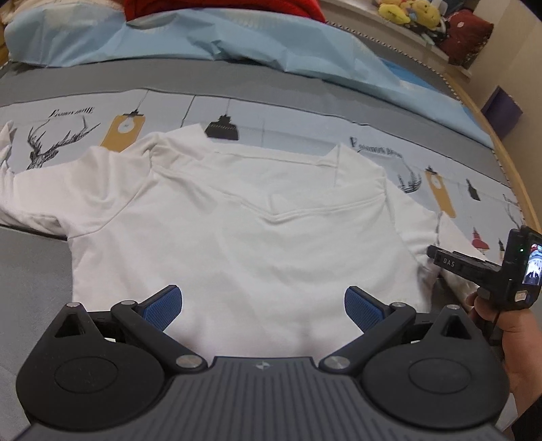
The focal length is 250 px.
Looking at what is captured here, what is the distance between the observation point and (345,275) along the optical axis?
0.302m

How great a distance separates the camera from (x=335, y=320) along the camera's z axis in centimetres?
27.1

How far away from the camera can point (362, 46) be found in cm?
49.9

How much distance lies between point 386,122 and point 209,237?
0.477 m

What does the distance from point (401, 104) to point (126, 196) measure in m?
0.683

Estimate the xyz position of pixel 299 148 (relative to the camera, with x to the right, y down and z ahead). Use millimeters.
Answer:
(57, -131, 397)

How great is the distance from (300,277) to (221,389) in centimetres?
24.6

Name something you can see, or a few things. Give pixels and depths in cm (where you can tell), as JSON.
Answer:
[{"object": "purple box", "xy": [501, 108]}, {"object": "light blue quilt", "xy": [236, 37], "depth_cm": 46.8}, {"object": "red cloth", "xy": [226, 3]}, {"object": "white long-sleeved shirt", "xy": [236, 221], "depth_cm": 31.4}, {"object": "printed bedsheet", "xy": [288, 122], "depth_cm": 42.4}]

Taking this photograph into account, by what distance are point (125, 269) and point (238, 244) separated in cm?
13.8

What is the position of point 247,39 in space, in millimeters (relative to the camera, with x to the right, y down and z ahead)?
(-41, -445, 475)

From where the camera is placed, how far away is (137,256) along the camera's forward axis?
10.44 inches

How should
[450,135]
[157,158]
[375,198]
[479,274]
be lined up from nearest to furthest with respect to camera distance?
[479,274]
[157,158]
[375,198]
[450,135]

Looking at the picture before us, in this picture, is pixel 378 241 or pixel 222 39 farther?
pixel 222 39

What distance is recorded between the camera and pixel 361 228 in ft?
1.136

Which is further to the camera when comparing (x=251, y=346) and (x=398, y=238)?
(x=398, y=238)

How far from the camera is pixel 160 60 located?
47.0 cm

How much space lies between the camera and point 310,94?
48.9cm

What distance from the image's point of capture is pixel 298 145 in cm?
40.1
